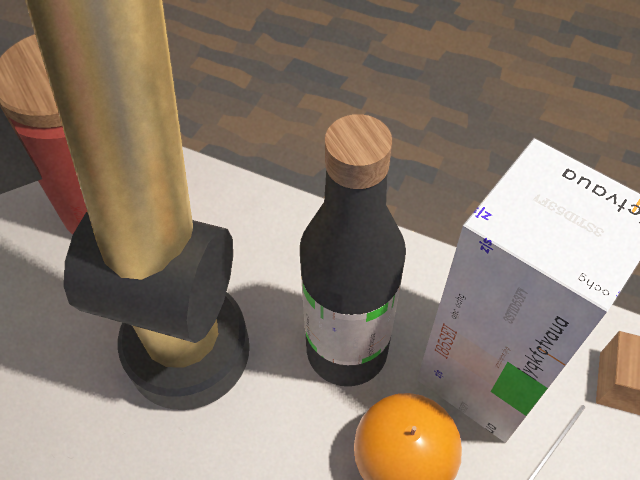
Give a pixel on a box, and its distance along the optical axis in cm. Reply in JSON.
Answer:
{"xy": [529, 285], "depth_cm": 31.5}

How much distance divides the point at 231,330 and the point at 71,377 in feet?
0.410

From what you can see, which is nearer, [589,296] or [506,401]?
[589,296]

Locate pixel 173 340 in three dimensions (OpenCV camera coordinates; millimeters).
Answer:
(-90, 62, 419)

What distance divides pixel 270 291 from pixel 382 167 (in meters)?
0.241

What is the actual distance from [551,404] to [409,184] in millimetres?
1159

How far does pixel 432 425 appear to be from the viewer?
0.406m

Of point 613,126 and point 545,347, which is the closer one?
point 545,347

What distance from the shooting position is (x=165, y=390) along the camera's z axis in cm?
44.7

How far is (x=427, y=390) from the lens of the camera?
1.575 feet

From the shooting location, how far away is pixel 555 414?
47.0 centimetres

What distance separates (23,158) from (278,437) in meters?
0.243

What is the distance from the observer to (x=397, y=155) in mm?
1653

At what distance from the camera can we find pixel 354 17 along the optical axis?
192.4 cm

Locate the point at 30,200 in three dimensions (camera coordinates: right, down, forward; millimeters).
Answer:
(-245, -33, 573)

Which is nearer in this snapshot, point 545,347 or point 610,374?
point 545,347

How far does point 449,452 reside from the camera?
404 mm

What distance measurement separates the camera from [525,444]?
0.459 metres
